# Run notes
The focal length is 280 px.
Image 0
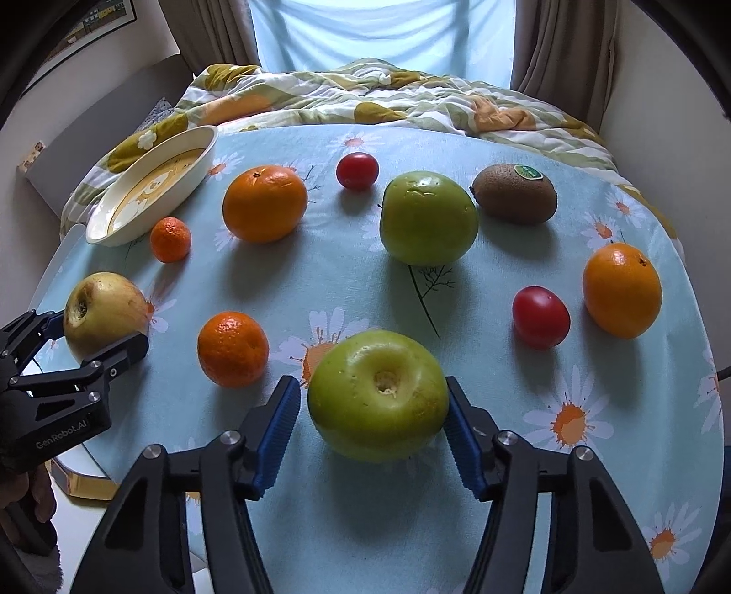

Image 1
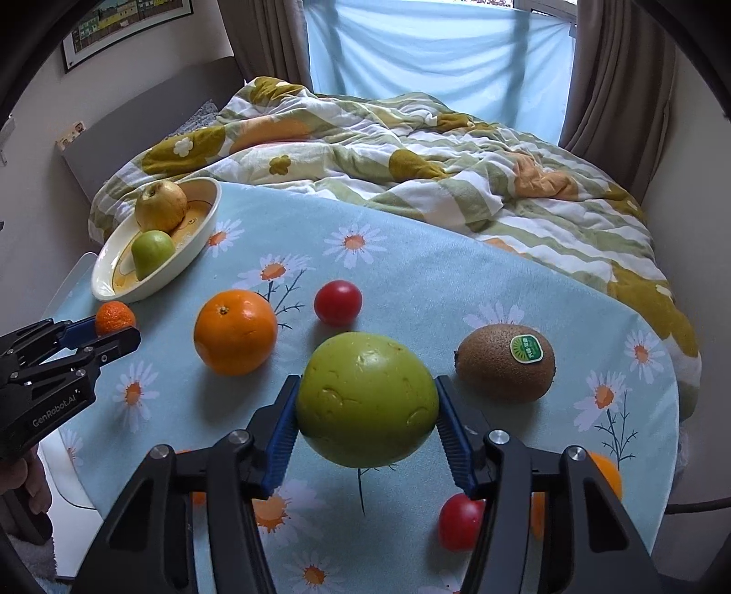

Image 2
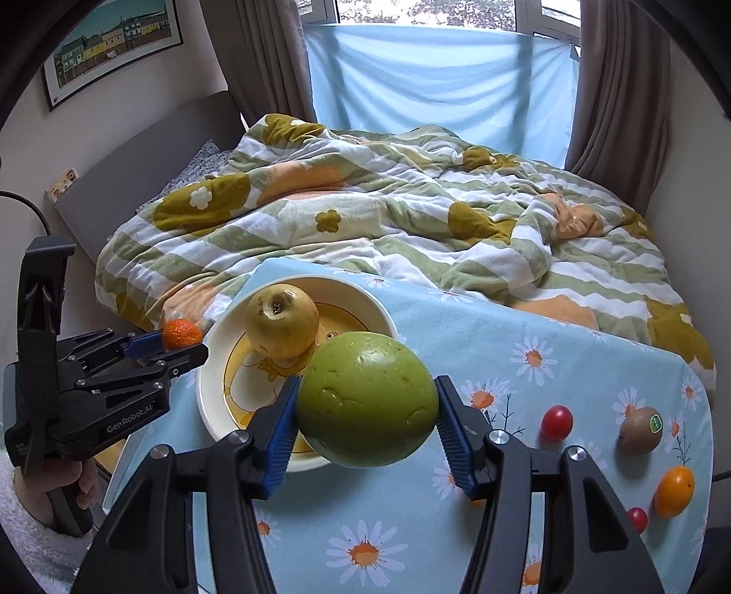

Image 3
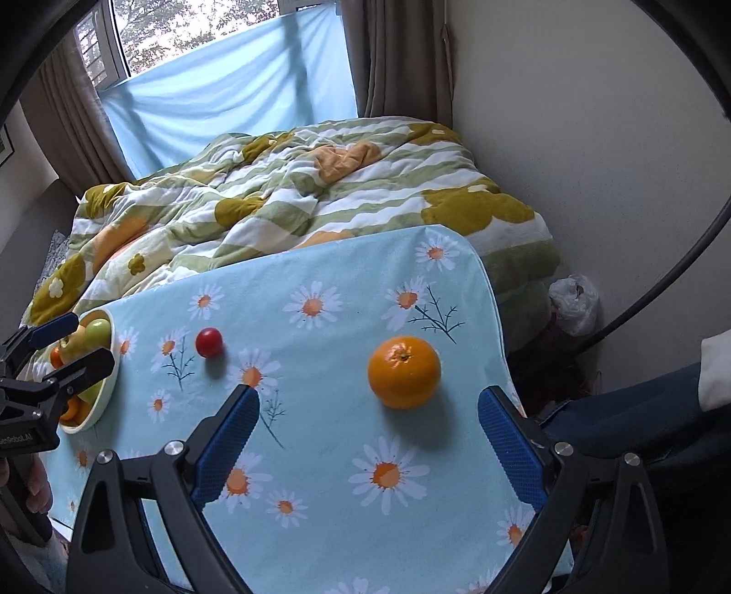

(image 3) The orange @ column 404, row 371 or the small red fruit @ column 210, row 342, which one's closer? the orange
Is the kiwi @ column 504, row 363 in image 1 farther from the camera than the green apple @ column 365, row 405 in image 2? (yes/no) yes
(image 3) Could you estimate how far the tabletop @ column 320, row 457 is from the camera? 212mm
